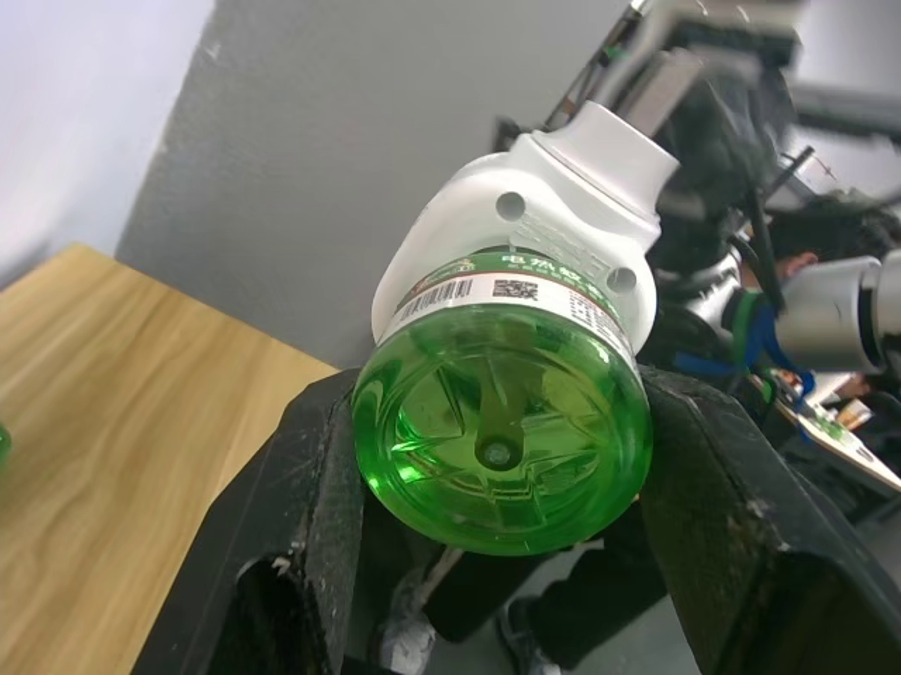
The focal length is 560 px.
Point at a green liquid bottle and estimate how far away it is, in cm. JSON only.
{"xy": [501, 418], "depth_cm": 8.5}
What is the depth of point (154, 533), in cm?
33.5
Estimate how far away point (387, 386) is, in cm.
8.3
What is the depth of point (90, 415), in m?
0.379
